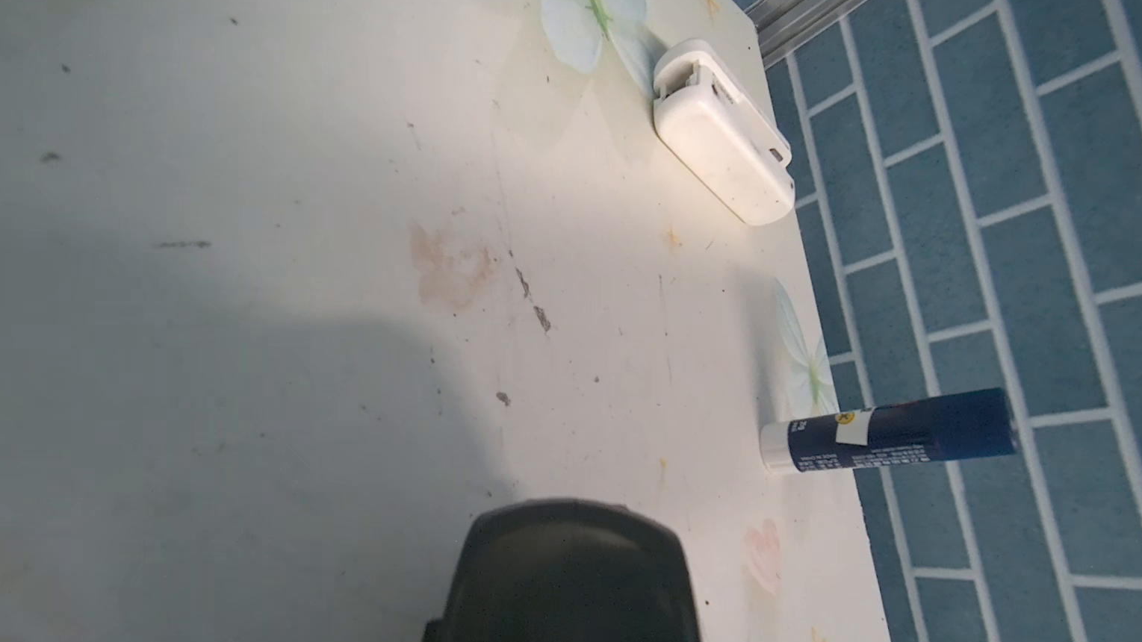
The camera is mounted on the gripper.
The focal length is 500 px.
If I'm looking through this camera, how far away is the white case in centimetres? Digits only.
23.8
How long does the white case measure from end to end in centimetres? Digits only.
10.7
